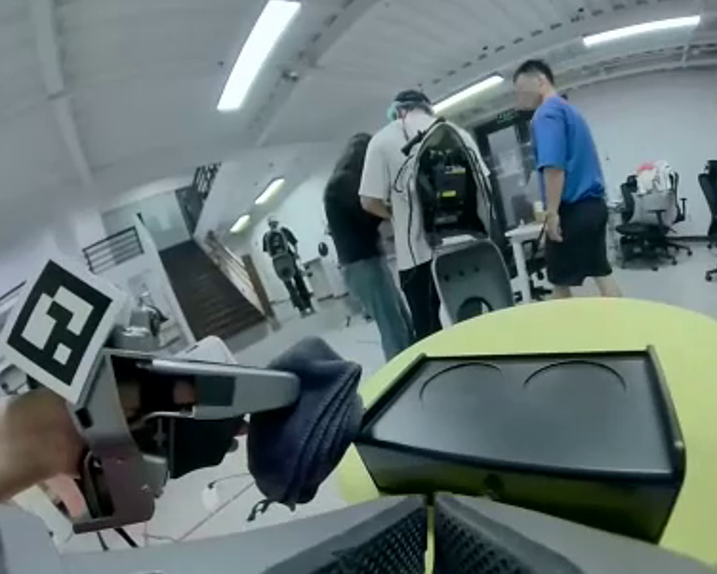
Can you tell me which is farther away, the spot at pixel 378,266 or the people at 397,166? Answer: the spot at pixel 378,266
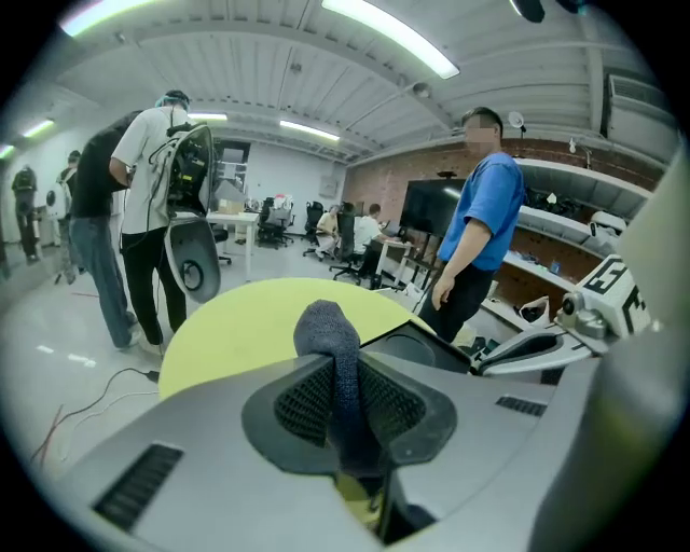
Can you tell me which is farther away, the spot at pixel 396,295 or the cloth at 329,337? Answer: the spot at pixel 396,295
